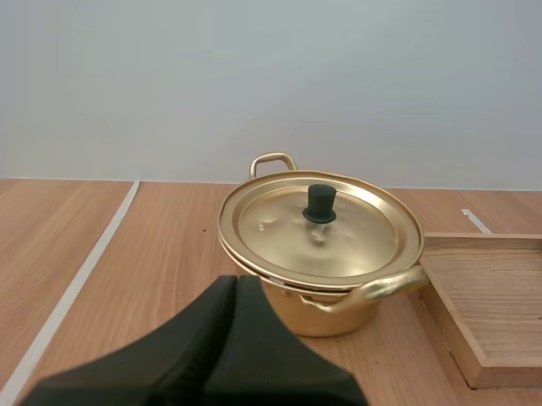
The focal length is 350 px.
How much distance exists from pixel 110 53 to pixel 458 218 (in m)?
0.475

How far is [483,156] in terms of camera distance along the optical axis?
0.488 meters

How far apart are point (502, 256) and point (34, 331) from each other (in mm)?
442

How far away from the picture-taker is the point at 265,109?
443 mm

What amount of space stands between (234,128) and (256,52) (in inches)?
3.88

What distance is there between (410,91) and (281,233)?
290mm

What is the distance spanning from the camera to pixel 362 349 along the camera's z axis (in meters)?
0.265

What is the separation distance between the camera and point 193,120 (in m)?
0.447

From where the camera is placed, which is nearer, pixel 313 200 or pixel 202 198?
pixel 313 200

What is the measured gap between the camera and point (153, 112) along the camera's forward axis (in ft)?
1.443

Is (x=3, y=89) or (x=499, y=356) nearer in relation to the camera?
(x=499, y=356)

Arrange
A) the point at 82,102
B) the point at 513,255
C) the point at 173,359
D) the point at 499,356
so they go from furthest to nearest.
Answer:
the point at 82,102 > the point at 513,255 > the point at 499,356 > the point at 173,359

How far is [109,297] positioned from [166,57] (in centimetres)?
27.6

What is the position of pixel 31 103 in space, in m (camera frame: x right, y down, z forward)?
(-0.298, -0.123, 0.429)

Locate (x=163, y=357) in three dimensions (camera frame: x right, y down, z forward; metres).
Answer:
(-0.020, 0.029, 0.064)

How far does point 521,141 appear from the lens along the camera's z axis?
0.478 metres

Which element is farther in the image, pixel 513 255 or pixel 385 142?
pixel 385 142

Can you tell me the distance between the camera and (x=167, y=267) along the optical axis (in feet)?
1.110

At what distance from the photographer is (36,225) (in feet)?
1.264

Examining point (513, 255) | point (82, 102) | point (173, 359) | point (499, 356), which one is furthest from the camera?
point (82, 102)

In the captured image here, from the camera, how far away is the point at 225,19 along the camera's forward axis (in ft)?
1.268

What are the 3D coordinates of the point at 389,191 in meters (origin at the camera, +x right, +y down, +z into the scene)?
(0.172, -0.017, 0.499)

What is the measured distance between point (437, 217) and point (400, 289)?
0.283m
